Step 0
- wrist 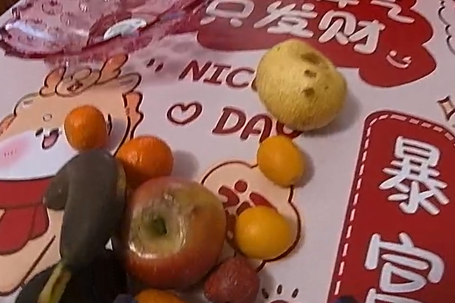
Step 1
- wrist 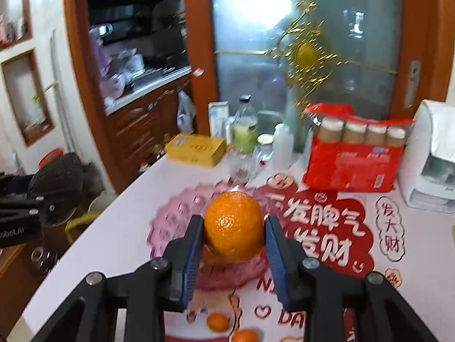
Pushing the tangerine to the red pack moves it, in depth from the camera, farther
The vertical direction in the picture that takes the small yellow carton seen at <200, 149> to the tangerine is down.
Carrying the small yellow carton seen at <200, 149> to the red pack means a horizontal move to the right in the frame.
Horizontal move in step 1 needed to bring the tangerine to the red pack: right.
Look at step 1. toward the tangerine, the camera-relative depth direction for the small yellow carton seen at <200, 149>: closer
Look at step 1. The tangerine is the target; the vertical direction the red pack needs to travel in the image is down.
